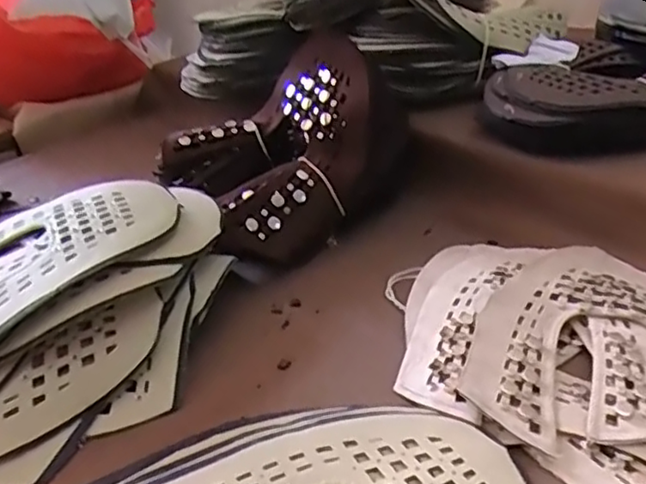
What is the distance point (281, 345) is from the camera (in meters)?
0.514

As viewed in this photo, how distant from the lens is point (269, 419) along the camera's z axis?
447 millimetres

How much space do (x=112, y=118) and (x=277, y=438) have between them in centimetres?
67.4

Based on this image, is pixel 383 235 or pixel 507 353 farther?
pixel 383 235

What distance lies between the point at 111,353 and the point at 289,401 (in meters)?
0.134

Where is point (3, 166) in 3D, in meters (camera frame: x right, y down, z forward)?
(-0.415, -0.099, 0.849)

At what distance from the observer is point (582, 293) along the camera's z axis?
20.26 inches

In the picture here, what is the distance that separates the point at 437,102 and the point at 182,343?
0.410 meters

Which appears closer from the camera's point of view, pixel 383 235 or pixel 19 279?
pixel 19 279

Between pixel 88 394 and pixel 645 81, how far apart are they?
561mm

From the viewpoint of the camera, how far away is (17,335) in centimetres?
44.7

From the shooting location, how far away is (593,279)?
0.533 meters

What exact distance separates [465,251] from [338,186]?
13.4cm

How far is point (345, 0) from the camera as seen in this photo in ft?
2.352

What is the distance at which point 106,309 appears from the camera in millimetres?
476

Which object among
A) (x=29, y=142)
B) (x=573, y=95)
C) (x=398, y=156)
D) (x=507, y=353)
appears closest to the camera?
(x=507, y=353)

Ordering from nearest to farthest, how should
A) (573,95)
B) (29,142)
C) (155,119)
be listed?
(573,95) → (29,142) → (155,119)

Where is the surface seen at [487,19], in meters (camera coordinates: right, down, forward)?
(0.180, -0.245, 0.717)

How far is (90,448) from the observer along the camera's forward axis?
0.445 metres

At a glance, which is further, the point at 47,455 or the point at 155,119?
the point at 155,119

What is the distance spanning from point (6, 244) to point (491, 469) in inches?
16.78

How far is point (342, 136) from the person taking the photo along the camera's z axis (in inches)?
24.97

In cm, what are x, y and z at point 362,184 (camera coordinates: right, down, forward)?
(3.8, -5.7, 64.2)
